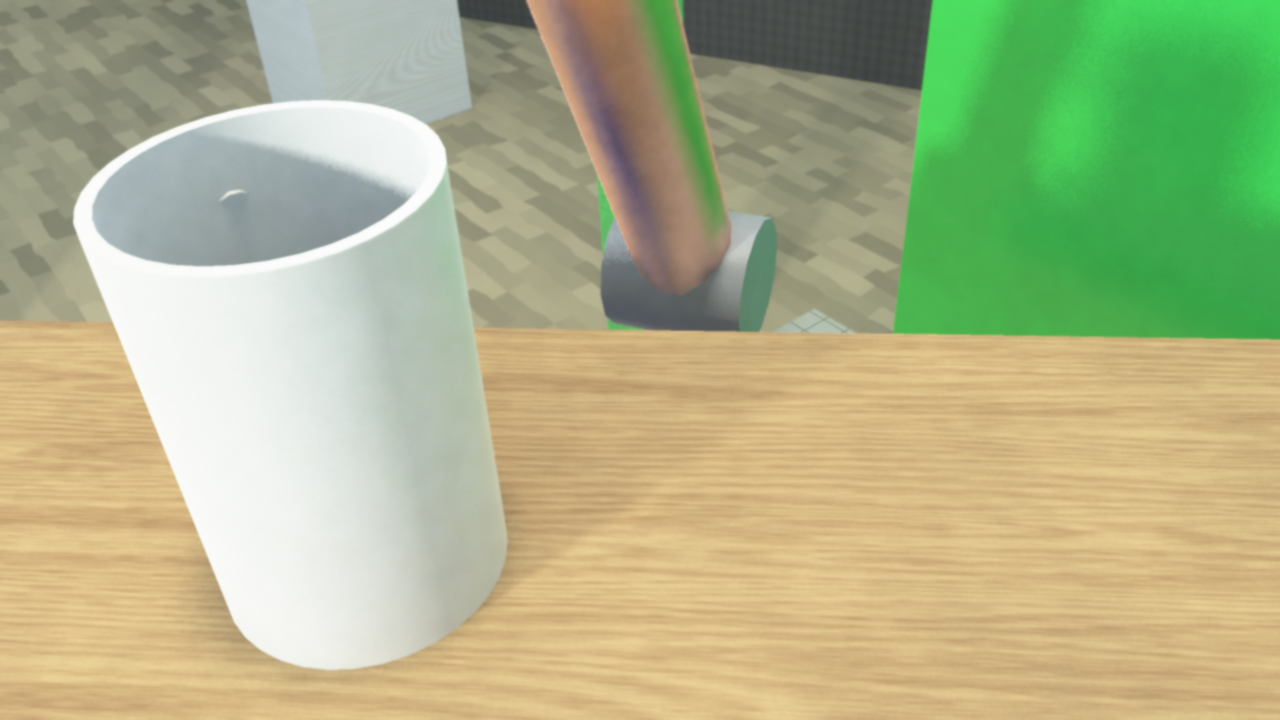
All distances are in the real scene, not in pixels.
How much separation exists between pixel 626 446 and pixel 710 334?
58 mm

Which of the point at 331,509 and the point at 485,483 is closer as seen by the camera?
the point at 331,509

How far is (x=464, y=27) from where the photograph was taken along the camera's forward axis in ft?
11.125

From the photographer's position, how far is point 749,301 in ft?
1.613

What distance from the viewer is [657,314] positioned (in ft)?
1.629

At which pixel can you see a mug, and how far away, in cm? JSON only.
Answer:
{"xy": [309, 369], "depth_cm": 20.4}

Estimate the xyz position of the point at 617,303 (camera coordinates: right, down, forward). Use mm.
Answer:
(-10, -25, 501)

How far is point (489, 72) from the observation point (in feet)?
10.208

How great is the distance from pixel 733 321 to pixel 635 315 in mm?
48

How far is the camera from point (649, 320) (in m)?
0.502

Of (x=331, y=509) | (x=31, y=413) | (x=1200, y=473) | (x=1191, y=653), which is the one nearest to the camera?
(x=331, y=509)

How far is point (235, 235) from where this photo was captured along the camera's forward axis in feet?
0.833

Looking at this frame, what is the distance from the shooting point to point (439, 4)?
8.939 ft

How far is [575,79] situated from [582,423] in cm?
11.9

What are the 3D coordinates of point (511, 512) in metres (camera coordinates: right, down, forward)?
(-0.034, 0.040, 0.292)

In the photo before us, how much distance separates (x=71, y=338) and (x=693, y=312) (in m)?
0.243

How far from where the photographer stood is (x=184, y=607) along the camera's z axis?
27.1cm

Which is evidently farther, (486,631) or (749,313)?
(749,313)
